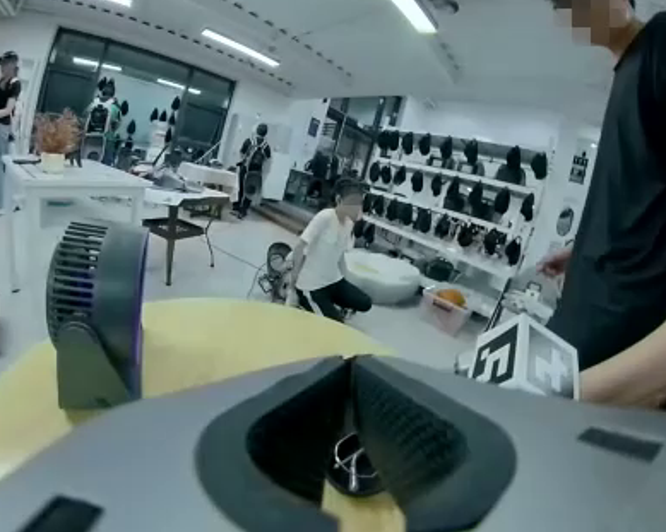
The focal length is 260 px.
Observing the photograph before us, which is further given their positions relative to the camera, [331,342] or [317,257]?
[317,257]

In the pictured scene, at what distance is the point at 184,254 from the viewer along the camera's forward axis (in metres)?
2.24

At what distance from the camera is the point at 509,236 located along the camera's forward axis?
211.6 centimetres

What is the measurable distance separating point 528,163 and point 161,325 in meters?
2.79

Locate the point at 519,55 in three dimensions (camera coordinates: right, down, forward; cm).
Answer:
(191.5, -210.2, 173.4)

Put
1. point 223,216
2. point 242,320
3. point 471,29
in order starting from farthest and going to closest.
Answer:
point 223,216, point 471,29, point 242,320

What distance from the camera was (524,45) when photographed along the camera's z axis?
1551 millimetres

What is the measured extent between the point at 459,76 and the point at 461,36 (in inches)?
32.31

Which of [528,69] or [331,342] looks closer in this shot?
[331,342]

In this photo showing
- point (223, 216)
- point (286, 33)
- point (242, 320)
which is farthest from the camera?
point (223, 216)

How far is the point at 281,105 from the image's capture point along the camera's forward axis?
14.754ft

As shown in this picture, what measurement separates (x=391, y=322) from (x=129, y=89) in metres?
5.28

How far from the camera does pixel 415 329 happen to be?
7.035ft

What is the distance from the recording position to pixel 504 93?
232.0 cm

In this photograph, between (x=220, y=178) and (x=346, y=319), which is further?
(x=220, y=178)

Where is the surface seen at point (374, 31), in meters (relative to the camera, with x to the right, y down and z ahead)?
(0.452, -2.668, 2.217)

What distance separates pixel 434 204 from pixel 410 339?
4.931 ft

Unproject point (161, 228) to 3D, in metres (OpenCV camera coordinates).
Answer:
(-1.270, -0.250, 1.714)

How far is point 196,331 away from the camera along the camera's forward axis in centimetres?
37.9

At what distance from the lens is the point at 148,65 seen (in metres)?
3.08

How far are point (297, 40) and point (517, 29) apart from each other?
2.83 m

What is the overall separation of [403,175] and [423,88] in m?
1.57

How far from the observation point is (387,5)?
1.72m
